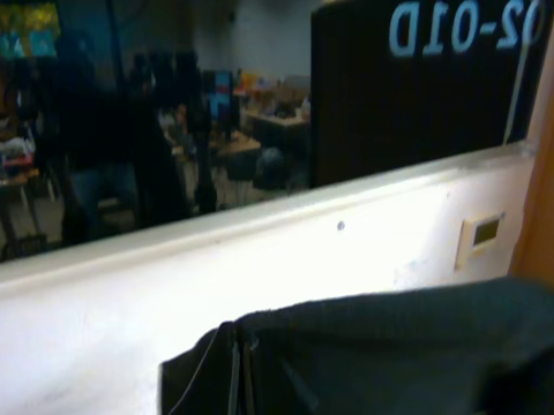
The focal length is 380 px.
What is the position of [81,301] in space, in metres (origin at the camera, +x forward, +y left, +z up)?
(0.519, 0.284, -0.136)

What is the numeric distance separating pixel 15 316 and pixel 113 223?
0.181 m

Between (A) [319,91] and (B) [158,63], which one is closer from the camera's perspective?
(B) [158,63]

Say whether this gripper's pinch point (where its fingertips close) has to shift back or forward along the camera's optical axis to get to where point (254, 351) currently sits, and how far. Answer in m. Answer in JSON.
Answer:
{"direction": "back", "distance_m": 0.020}

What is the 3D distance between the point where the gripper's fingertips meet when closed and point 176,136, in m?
0.502

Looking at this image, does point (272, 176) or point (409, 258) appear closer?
point (272, 176)

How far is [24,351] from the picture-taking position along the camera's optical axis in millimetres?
502

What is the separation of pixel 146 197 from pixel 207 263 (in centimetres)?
14.2

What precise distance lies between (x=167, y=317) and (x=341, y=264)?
1.114 ft

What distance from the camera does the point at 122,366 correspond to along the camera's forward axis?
584 millimetres

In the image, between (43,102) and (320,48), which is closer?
(43,102)

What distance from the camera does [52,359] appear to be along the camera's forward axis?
525 millimetres

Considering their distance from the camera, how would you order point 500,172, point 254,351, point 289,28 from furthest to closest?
point 500,172 → point 289,28 → point 254,351

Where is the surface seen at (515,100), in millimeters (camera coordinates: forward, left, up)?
(895, -540, 243)

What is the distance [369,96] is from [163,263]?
46.6 centimetres

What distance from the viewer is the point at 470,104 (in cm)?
82.7

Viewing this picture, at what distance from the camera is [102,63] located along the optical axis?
47.9cm

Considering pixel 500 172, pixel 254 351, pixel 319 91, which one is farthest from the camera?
pixel 500 172

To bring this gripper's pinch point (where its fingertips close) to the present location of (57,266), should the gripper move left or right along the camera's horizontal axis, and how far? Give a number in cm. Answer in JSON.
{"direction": "left", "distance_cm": 29.8}

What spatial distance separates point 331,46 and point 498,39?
1.343 feet

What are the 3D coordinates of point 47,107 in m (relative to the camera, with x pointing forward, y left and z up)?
(0.466, 0.301, 0.131)

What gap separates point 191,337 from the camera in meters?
0.628

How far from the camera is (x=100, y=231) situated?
544 mm

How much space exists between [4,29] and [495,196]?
0.981 metres

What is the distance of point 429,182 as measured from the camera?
0.791 m

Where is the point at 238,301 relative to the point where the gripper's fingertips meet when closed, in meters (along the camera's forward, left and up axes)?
(0.555, 0.059, -0.130)

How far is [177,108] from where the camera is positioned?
54.2 centimetres
